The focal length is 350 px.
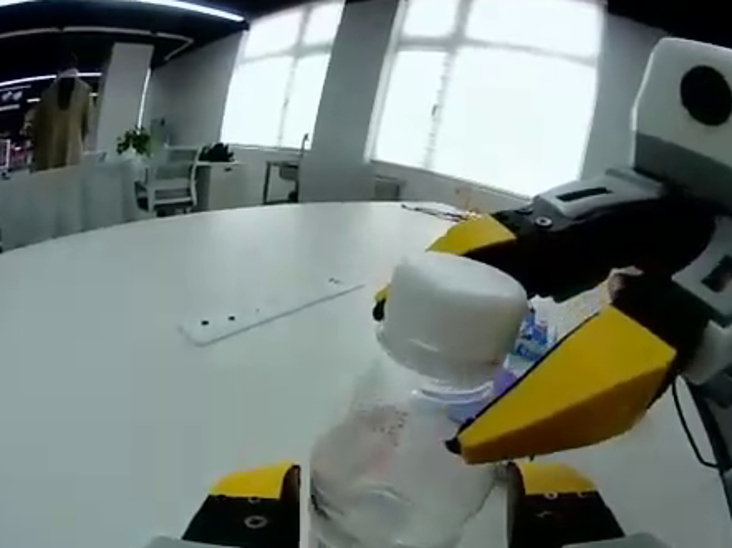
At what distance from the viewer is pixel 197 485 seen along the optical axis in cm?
17.5

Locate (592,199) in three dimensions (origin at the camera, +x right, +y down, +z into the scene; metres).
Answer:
(0.080, -0.029, 0.105)

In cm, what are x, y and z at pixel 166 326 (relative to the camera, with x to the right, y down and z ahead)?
(-22.7, 5.3, 34.5)

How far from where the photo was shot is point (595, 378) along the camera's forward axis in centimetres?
5.4

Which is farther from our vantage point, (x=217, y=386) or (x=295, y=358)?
(x=295, y=358)

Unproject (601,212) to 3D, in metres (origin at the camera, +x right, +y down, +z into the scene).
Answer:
(0.080, -0.023, 0.099)

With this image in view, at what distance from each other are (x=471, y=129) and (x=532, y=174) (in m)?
0.581

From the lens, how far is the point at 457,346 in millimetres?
68

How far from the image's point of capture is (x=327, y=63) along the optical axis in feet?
9.699

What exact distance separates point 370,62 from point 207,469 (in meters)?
3.230

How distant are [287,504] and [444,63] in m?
3.016

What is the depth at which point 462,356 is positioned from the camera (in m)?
0.068

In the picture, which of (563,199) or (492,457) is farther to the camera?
(563,199)

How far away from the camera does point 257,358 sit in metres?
0.325

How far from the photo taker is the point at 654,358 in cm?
5.3

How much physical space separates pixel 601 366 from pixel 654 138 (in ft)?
0.346

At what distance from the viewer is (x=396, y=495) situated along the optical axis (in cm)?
7.4

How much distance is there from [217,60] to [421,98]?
10.722 ft

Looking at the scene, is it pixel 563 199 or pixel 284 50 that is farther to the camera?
pixel 284 50

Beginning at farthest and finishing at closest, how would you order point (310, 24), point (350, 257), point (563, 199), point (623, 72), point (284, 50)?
1. point (284, 50)
2. point (310, 24)
3. point (623, 72)
4. point (350, 257)
5. point (563, 199)

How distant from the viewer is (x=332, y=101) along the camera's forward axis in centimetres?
299.3

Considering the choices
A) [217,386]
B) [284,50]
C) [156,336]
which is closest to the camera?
[217,386]

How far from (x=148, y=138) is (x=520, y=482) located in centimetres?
366.3
